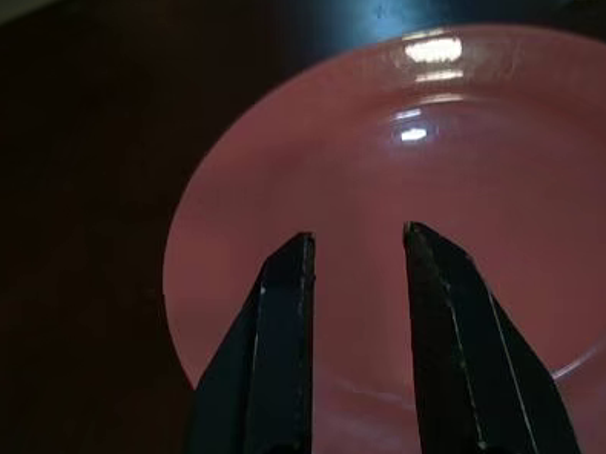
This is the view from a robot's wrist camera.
Input: From where this photo was taken, how far away is pixel (x=517, y=19)?
Output: Depth: 31.2 cm.
Input: Given pixel (x=603, y=131) and pixel (x=105, y=171), return the one farther from the camera.
Output: Farther: pixel (x=105, y=171)
Input: Compare the depth of pixel (x=14, y=213) and pixel (x=186, y=65); which is closer to the camera?
Output: I'd say pixel (x=14, y=213).
Input: What's the length of the vector from pixel (x=603, y=131) to pixel (x=329, y=151)?
Output: approx 10.8 cm
Input: how far is it pixel (x=307, y=181) to pixel (x=517, y=19)
Output: My estimate is 14.8 cm.
Input: Please report the distance between the lens and pixel (x=329, y=151).
Output: 26.6 cm from the camera.
